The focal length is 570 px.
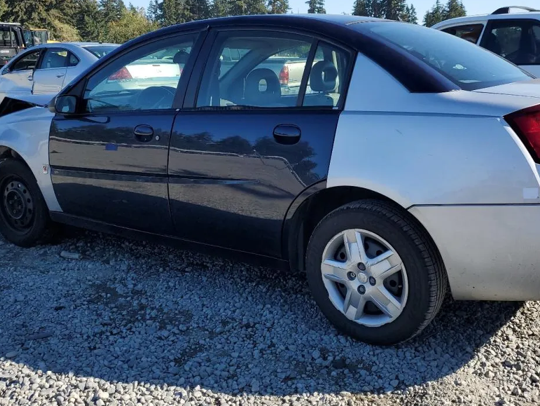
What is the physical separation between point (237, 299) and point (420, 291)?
1.28m

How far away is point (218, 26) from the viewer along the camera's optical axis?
3.50 meters

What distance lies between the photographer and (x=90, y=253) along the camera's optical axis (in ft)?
14.5

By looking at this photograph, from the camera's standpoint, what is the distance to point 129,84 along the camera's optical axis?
12.9 ft

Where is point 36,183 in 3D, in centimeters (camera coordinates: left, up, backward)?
(173, 14, -440)

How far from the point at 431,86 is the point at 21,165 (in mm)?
3246

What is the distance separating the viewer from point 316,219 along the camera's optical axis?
310cm

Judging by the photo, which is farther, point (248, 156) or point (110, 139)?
point (110, 139)

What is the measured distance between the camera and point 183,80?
352 centimetres

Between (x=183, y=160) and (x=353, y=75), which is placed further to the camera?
(x=183, y=160)

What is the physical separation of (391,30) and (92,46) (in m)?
8.82

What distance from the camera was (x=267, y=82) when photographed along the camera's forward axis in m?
3.23

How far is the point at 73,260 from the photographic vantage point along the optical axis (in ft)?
14.0

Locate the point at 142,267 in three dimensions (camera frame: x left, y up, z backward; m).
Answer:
(0.89, -0.45, -4.11)

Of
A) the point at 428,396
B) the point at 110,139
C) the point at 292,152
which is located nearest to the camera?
the point at 428,396

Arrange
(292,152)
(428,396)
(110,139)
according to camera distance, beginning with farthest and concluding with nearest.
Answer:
1. (110,139)
2. (292,152)
3. (428,396)

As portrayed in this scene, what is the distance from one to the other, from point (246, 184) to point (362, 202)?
2.28 feet

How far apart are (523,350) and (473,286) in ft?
1.71

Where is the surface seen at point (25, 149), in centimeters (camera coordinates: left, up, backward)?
(180, 40, -437)

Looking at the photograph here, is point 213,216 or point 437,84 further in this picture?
point 213,216

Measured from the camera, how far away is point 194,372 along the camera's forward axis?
2.77 m

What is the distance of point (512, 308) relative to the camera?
3.20 metres

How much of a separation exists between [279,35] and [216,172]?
0.86 m
